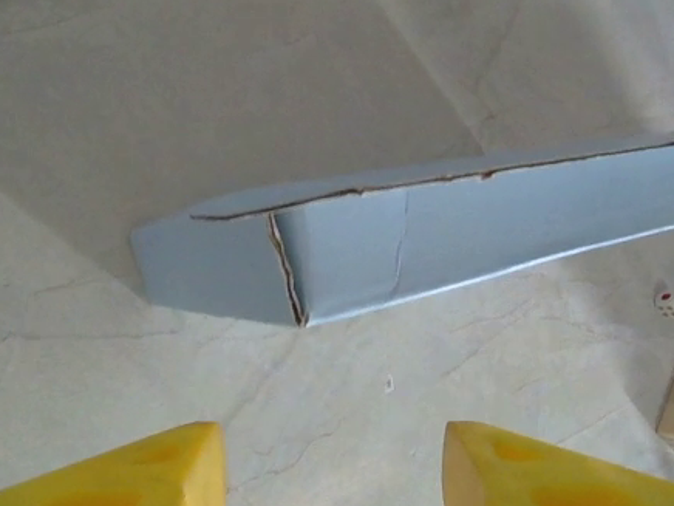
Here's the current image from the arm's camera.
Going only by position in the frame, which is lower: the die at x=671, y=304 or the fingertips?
the fingertips
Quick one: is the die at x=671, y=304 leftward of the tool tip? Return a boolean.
false
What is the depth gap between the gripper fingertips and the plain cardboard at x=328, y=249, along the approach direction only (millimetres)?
48 millimetres
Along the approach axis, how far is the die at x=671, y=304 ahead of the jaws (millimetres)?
254 millimetres
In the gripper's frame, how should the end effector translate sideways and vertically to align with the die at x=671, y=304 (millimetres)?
219 millimetres to the right; 141 millimetres down
